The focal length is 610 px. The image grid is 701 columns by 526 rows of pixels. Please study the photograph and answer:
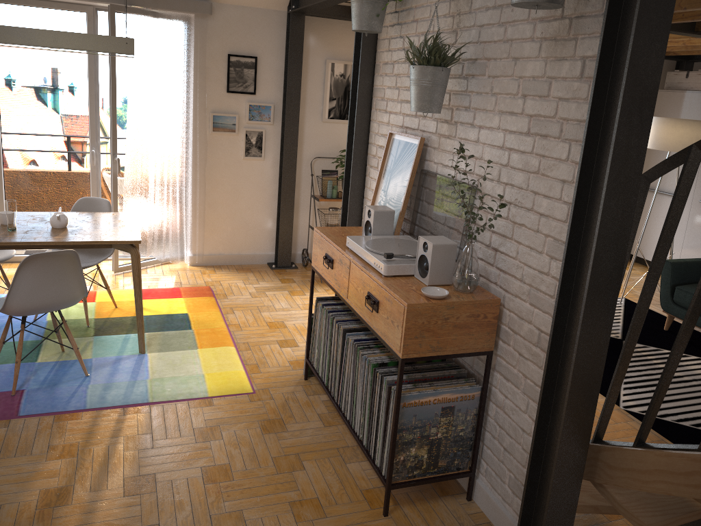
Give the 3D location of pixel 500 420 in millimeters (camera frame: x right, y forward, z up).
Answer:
(633, 2555, -773)

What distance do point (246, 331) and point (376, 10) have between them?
2.35 metres

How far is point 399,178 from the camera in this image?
130 inches

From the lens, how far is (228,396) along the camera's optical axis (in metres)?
3.44

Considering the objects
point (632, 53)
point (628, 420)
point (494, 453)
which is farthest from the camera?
point (628, 420)

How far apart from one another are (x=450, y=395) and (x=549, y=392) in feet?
1.64

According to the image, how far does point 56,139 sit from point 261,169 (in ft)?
5.92

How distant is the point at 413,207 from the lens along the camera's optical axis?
3.18m

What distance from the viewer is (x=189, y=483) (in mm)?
2691

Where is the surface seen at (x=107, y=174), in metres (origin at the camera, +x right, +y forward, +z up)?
(-2.45, 6.12, 0.63)

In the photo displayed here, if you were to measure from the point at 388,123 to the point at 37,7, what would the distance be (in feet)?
11.1

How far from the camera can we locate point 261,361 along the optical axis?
154 inches

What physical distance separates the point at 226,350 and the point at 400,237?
1.54 meters

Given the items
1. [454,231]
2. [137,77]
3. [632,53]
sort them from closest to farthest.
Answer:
[632,53] < [454,231] < [137,77]

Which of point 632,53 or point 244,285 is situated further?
point 244,285

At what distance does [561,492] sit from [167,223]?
170 inches

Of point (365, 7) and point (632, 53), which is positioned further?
point (365, 7)

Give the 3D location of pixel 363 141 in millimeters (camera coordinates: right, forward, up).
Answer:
(86, 3910, 617)

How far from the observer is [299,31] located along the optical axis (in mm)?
5377

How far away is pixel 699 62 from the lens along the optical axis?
6.97 meters

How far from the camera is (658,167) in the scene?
203 centimetres

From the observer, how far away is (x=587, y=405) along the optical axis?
6.77 ft
